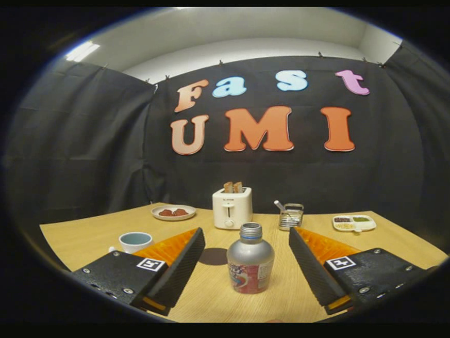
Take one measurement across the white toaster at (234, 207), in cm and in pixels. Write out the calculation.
True size ≈ 15.2 cm
Opposite edges: (212, 209), (252, 207)
Size in pixels = √((252 − 212)² + (209 − 207)²) = 40 px
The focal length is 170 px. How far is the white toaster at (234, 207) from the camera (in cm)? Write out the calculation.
Depth = focal length × true size / size in pixels = 170 × 15.2 / 40 = 64.6 cm
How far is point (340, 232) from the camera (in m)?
0.495
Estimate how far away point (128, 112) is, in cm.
98.9
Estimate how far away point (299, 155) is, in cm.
84.5
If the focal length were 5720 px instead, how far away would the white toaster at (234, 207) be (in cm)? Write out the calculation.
Depth = focal length × true size / size in pixels = 5720 × 15.2 / 40 = 2173.6 cm
